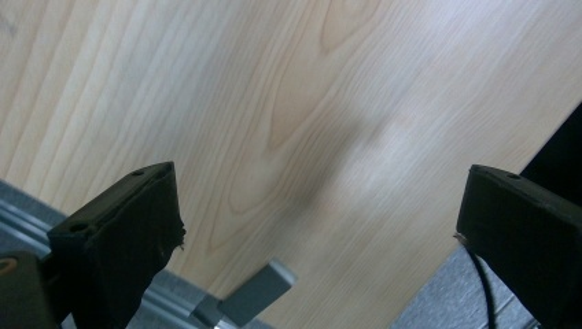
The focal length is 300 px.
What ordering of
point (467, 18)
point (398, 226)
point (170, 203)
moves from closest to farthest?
point (170, 203)
point (467, 18)
point (398, 226)

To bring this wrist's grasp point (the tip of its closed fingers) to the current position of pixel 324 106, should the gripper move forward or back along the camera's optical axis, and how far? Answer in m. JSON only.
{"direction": "forward", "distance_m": 0.039}

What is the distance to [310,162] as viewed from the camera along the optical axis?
16.0 cm

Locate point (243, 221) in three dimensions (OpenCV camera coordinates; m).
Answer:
(-0.027, 0.032, 0.169)

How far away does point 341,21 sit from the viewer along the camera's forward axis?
143 millimetres

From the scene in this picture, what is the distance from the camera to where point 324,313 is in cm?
18.0

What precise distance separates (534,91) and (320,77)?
0.349 ft

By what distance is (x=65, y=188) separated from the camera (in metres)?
0.168

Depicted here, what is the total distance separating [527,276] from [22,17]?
0.752 feet

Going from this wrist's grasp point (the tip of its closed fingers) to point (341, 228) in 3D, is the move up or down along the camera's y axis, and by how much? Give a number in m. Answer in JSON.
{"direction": "down", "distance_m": 0.028}

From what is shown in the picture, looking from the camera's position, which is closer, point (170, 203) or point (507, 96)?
point (170, 203)

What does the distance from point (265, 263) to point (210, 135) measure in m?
0.081

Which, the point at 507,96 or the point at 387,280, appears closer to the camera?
the point at 507,96

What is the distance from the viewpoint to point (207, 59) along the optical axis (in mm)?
150

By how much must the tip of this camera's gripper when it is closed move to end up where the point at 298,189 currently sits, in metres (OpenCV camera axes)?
(-0.006, 0.006, 0.050)

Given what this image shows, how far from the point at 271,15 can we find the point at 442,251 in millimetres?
157

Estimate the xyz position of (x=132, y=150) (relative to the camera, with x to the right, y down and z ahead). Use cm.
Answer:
(-8.7, -0.8, 16.2)

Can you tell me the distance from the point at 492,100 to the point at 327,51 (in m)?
0.086

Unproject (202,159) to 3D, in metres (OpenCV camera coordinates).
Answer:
(-0.048, -0.003, 0.162)

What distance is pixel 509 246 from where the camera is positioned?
75 millimetres

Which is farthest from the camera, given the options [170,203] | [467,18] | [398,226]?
[398,226]

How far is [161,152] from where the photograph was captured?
162 millimetres

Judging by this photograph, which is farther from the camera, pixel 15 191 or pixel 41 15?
pixel 15 191

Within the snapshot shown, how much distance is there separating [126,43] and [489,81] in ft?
0.598

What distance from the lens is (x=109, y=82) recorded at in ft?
0.506

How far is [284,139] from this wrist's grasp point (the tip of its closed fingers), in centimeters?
5.0

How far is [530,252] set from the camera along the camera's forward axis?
6.9cm
